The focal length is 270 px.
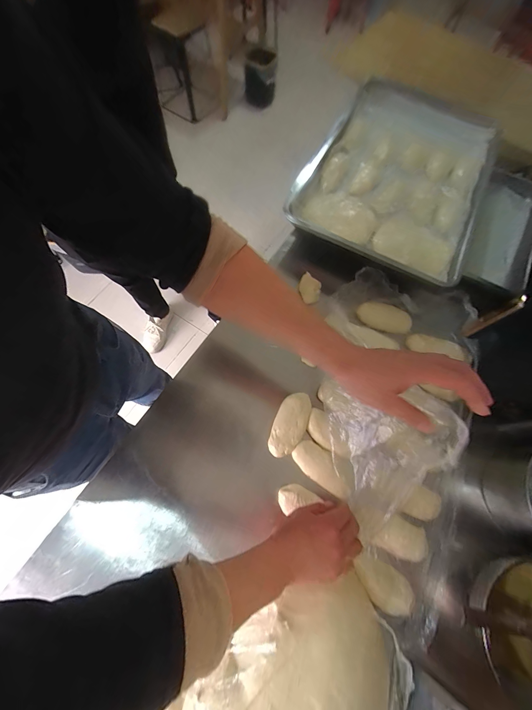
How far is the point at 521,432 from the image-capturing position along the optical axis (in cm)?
50.8

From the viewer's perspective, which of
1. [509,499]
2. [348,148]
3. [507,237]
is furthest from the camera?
[507,237]

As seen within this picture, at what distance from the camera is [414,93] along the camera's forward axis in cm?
82.9

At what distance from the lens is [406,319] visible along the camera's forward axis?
605 millimetres

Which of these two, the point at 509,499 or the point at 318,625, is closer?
the point at 318,625

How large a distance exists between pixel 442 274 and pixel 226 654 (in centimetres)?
76.0

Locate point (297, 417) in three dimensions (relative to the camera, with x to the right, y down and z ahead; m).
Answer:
(0.061, 0.119, 0.519)

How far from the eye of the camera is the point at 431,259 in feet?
1.93

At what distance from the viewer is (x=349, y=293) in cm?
62.7

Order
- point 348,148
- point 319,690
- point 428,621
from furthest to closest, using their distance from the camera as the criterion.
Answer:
1. point 348,148
2. point 428,621
3. point 319,690

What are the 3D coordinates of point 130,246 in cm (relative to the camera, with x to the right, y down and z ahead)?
(-17.1, -13.6, 34.1)

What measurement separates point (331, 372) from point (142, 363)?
57.3cm

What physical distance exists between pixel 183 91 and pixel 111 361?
8.388ft

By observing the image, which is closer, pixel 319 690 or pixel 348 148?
pixel 319 690

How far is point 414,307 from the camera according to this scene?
599mm

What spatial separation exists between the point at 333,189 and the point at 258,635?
861mm

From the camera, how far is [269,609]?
0.38m

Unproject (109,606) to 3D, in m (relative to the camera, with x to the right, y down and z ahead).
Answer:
(-0.141, 0.226, 0.244)

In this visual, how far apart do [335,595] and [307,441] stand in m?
0.22

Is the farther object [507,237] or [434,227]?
[507,237]

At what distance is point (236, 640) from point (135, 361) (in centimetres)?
56.8

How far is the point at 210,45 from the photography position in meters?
1.83

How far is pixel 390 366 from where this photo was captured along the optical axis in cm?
31.1
